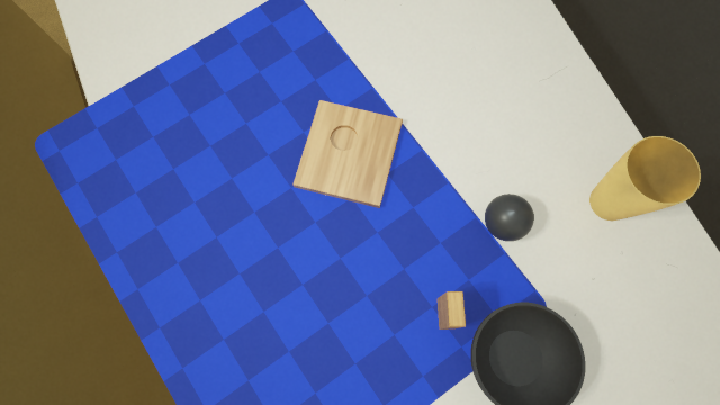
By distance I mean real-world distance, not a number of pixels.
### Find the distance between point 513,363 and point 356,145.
approx. 25 centimeters

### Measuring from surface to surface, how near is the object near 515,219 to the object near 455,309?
approx. 7 centimeters

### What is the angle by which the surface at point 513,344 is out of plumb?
approx. 90 degrees

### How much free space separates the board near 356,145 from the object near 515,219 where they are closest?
approx. 10 centimeters

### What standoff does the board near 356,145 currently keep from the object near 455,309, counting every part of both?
approx. 10 centimeters

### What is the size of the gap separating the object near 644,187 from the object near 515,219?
approx. 6 centimeters

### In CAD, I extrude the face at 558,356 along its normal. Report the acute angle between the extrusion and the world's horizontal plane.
approx. 41 degrees

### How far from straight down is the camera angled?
approx. 16 degrees

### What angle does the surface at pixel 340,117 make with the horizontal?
approx. 0 degrees

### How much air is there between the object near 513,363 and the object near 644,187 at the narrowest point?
approx. 11 centimeters

